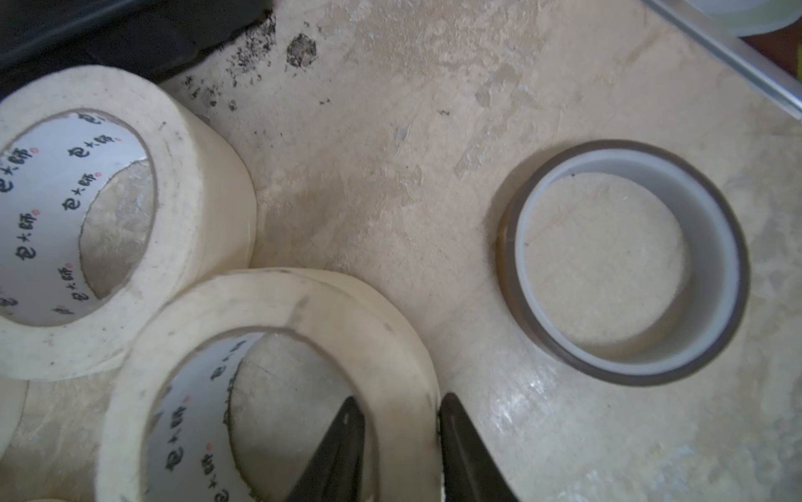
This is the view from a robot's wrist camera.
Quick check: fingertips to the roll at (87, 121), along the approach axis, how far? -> It's 6.7 cm.
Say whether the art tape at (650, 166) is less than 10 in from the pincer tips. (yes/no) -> yes
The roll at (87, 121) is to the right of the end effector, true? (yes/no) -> no
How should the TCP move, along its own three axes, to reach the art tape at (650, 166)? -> Shift 10.3 cm right, 6.5 cm up and 5.7 cm forward.
